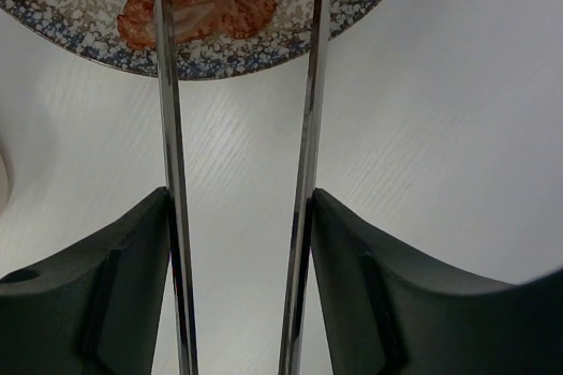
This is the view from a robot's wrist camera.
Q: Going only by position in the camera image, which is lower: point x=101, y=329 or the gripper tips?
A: point x=101, y=329
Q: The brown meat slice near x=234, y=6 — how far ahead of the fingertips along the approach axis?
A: 10.5 cm
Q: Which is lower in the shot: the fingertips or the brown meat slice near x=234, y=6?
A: the fingertips
